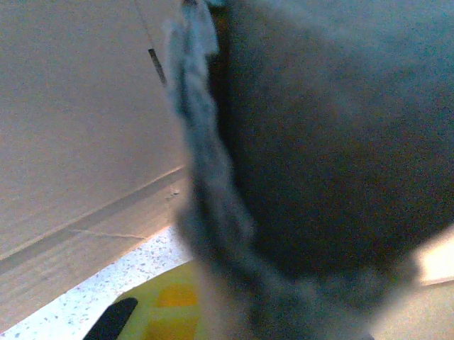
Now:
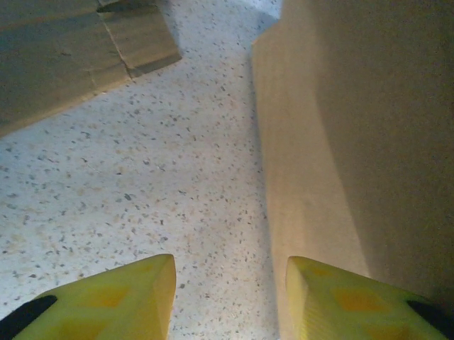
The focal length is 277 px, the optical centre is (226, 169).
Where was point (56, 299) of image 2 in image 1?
on the gripper
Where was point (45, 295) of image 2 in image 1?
on the gripper
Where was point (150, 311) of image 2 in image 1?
on the gripper
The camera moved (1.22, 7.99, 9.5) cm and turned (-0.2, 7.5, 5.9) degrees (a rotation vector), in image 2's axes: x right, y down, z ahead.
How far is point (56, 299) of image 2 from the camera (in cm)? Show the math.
In image 1: it moves with the camera, so can't triangulate
Depth by eye: about 6.3 cm
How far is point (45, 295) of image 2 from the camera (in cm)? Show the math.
In image 1: it moves with the camera, so can't triangulate
Depth by eye: about 6.5 cm
